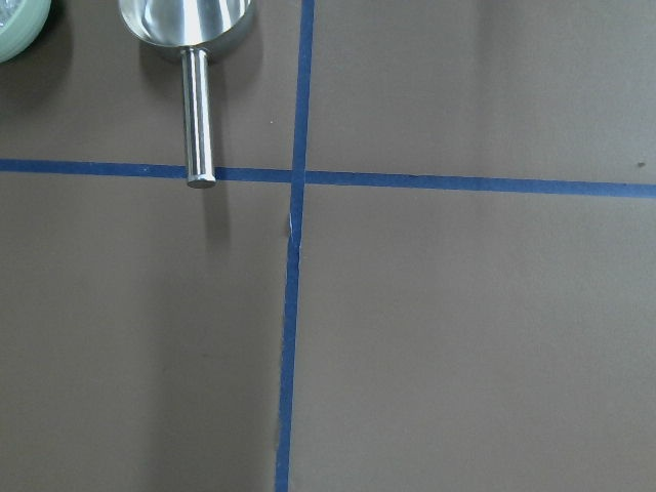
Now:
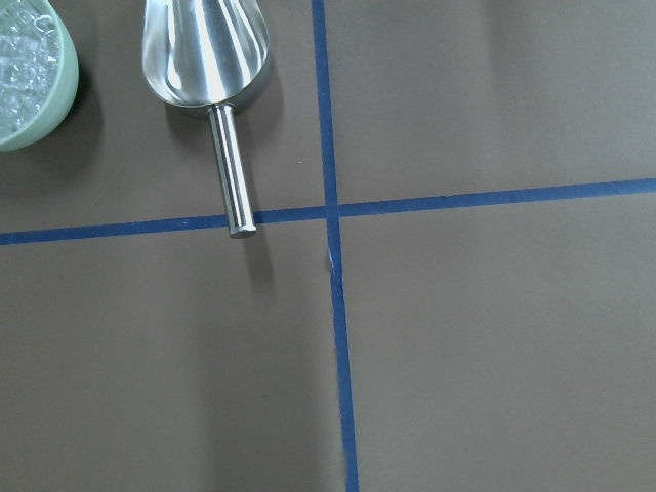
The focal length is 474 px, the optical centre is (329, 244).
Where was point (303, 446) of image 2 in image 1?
[240, 411]
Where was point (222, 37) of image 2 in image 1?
out of view
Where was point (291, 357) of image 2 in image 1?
[238, 319]
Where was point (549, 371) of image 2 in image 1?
[494, 361]
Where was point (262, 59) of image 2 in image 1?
[245, 7]
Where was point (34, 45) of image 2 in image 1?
out of view
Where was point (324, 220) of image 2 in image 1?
[289, 185]
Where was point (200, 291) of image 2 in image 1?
[152, 242]
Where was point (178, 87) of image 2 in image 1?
[154, 25]
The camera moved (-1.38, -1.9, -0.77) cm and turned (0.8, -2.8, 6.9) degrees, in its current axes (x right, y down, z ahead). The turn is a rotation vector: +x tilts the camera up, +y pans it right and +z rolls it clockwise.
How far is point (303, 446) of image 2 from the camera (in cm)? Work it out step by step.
Same point in image 1: (240, 411)
Lens distortion: small
Without the rotation = (240, 411) rotated by (-0.8, 2.8, -6.9) degrees = (284, 425)
Shift in y = 425 - 446 = -21 px
Pixels from centre = 425 - 244 = 181 px
Depth = (focal length × move down - pixels from centre × move ahead) / shift = (474 × (-1.9) - 181 × (-0.77)) / (-21) = (-900.6 - (-139.37)) / (-21) = -761.23 / (-21) = 36.2 cm
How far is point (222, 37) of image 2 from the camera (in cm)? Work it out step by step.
Same point in image 1: out of view, so can't triangulate
Depth by eye ≈ 36.1 cm
